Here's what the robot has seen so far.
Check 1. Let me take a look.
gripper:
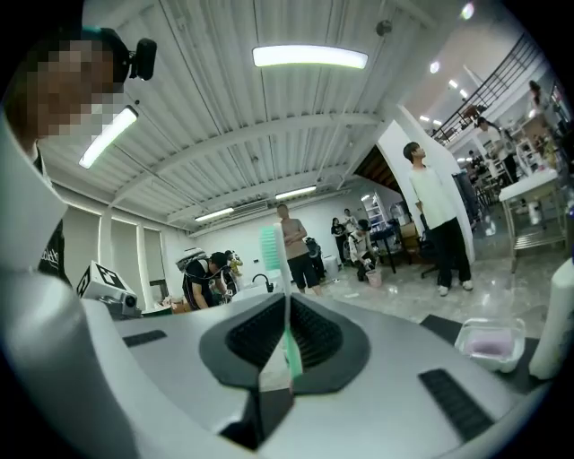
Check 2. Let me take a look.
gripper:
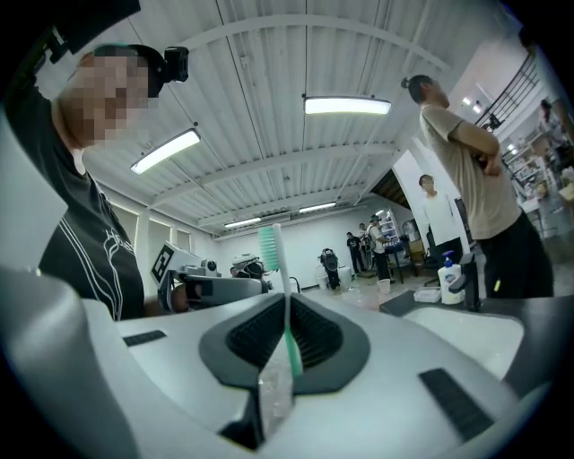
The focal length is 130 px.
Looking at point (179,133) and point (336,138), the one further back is point (336,138).
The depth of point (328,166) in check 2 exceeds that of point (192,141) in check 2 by 5 feet.
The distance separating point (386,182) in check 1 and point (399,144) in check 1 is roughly 6 feet.
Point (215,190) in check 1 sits 10 feet from the camera.
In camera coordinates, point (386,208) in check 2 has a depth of 15 feet.
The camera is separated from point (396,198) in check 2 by 12 feet.
